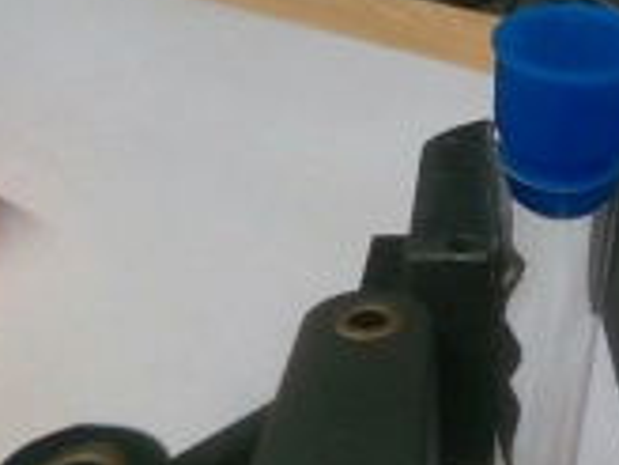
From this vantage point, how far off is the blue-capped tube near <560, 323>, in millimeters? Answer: I'd say 84 millimeters.
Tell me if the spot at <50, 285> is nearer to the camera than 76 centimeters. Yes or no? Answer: Yes
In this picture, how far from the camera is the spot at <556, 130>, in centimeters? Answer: Depth: 6.7 centimeters.
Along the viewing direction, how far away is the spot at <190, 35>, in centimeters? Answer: It's 56.0 centimeters away.
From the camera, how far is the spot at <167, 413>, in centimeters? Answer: 33.3 centimeters from the camera.
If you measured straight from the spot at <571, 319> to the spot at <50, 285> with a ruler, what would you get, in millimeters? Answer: It comes to 346 millimeters.
